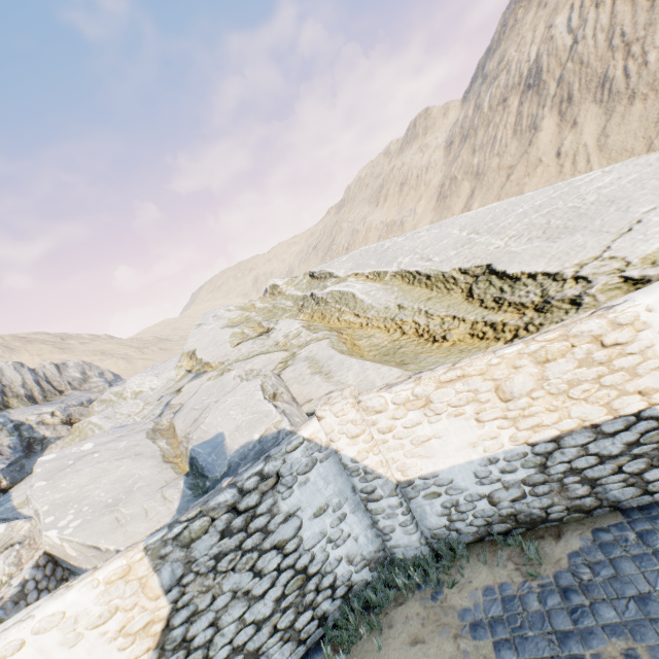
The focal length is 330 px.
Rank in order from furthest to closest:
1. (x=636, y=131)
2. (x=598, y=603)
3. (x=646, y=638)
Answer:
(x=636, y=131), (x=598, y=603), (x=646, y=638)

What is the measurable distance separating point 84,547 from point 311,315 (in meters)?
8.72

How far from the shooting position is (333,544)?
551 cm

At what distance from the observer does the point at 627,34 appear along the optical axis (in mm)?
32156

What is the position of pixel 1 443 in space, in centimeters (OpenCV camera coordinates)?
(-1477, 512, 1484)

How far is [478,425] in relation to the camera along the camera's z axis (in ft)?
16.7

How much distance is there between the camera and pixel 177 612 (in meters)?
4.62

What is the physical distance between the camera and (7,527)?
24.2 feet

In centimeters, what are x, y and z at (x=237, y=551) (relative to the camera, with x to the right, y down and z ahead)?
(-139, 334, 496)

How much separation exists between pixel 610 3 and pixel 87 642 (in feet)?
196

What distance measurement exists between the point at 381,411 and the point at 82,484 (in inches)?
260

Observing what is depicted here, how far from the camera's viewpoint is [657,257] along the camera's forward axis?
20.2 ft

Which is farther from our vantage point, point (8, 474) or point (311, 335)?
point (8, 474)

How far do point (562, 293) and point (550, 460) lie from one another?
357 cm

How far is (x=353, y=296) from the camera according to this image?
11016 millimetres

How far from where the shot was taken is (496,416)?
5.01 m

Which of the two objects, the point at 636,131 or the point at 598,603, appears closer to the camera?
the point at 598,603

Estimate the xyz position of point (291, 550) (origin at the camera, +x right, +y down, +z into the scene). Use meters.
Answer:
(-0.60, 3.52, 5.25)

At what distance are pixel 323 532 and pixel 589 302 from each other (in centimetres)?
652

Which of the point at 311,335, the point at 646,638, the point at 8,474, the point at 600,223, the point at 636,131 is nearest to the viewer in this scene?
the point at 646,638

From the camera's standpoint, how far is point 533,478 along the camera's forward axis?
5.11m

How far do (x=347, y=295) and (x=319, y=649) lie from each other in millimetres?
8677

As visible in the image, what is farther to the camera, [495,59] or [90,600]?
[495,59]
